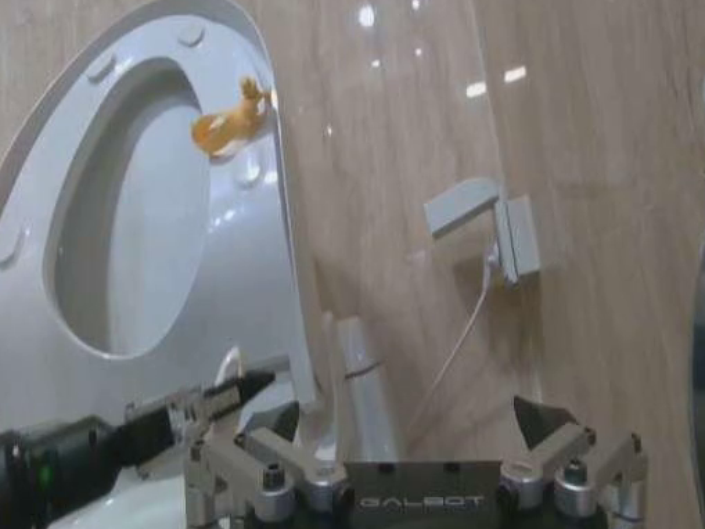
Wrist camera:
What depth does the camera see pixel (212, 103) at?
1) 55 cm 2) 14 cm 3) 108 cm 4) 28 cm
1)
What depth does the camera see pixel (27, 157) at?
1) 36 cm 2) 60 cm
2)
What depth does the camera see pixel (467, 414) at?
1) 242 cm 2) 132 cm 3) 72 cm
3)
